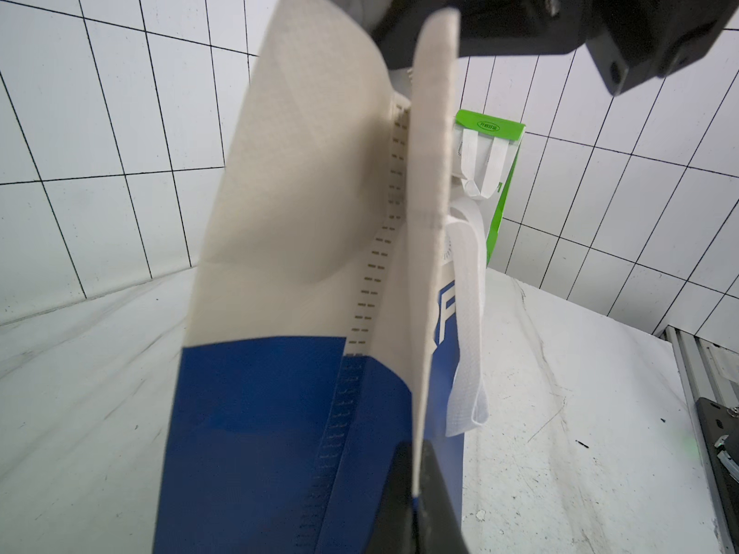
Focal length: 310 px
Right now, the bag at 329,310 is 0.049m from the gripper tips.
